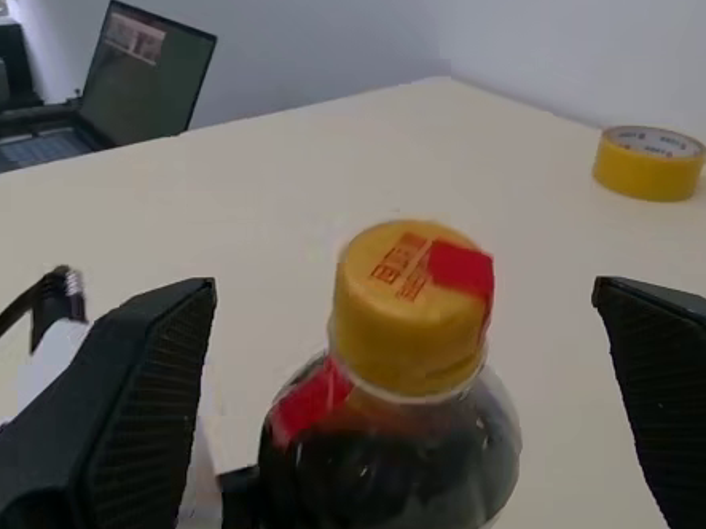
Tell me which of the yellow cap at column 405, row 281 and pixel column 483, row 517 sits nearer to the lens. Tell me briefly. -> The yellow cap at column 405, row 281, it seems.
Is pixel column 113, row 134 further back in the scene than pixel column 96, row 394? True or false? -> true
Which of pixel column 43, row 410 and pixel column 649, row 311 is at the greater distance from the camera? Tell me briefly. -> Pixel column 649, row 311, I'd say.
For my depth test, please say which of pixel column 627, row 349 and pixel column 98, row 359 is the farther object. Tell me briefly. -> Pixel column 627, row 349 is further.
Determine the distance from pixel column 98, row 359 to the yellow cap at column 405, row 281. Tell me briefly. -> About 5.4cm apart.
